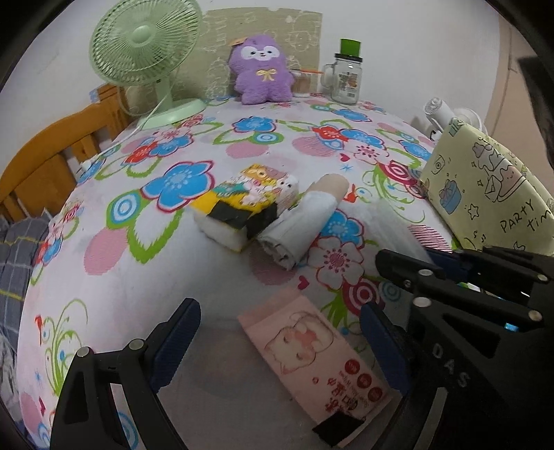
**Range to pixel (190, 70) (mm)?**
395 millimeters.

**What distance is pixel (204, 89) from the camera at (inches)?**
17.8 inches.

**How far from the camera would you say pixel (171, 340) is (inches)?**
3.0 inches.

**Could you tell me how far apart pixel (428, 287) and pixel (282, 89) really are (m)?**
0.490 meters.

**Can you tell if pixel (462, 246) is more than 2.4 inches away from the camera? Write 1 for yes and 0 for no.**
1

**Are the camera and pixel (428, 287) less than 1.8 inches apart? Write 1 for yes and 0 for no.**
0

